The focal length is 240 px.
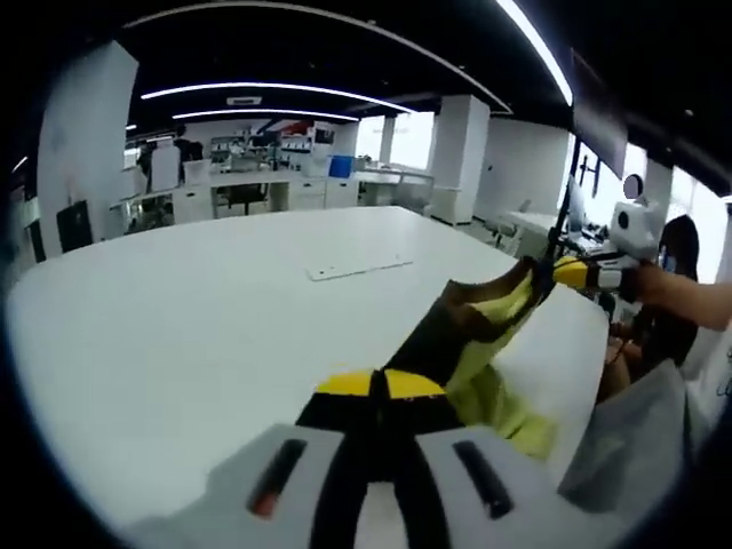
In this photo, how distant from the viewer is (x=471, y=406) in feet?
0.830

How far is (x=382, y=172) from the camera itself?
4648 millimetres

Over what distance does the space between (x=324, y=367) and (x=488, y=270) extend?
58.5cm

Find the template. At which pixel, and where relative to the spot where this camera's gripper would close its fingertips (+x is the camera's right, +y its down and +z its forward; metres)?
(357, 269), offset (-0.043, -0.048, 0.470)

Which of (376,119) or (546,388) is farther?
(376,119)

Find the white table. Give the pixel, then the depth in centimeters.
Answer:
(195,320), 33.6 centimeters

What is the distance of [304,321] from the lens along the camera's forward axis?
0.396 meters

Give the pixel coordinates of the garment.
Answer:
(471, 333)

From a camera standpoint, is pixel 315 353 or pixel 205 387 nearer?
pixel 205 387

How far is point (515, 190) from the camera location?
4.361 m

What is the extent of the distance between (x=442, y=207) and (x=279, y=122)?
16.865 feet

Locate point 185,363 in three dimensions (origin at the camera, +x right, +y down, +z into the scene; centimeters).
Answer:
(-28.2, 14.0, 25.3)

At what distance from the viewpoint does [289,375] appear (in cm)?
28.9

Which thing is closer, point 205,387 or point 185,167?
point 205,387

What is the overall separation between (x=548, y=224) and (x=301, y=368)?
2695mm

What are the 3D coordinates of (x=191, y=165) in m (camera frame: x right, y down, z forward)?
(-1.700, -0.949, 1.586)

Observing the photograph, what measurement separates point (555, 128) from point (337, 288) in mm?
5459

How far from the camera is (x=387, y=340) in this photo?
382mm

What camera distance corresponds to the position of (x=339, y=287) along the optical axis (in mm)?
511

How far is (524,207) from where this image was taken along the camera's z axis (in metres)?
2.928
